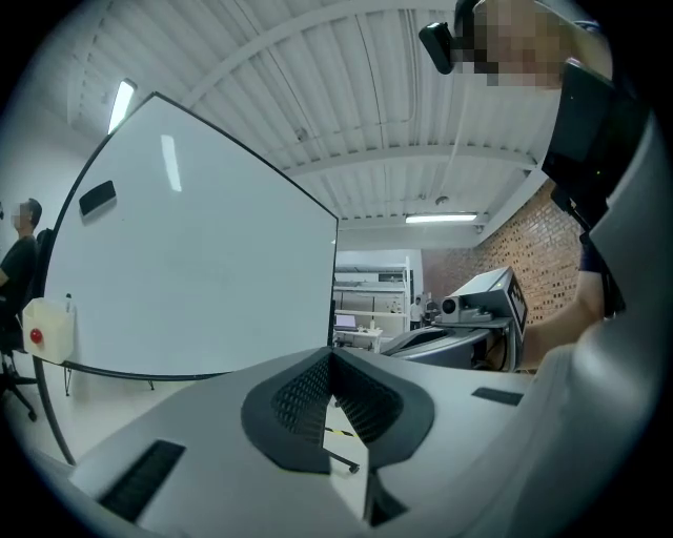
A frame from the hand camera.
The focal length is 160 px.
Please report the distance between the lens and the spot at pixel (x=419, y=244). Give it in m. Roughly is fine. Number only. 3.22
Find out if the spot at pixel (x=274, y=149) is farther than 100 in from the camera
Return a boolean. false
